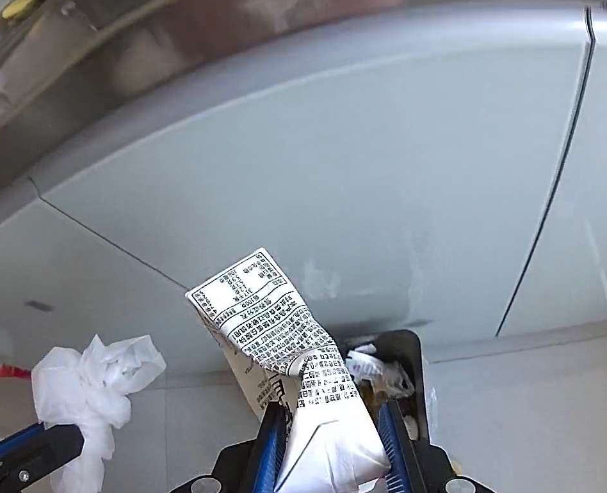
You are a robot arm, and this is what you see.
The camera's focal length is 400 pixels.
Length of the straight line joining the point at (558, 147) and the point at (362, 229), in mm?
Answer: About 170 millimeters apart.
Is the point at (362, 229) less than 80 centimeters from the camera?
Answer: Yes.
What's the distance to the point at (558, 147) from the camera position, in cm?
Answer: The depth is 22.1 centimeters.
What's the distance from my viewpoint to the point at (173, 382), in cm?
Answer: Around 97.1 centimeters.
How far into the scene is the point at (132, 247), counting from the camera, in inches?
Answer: 13.0 inches from the camera.
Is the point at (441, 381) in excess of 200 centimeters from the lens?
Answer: No.
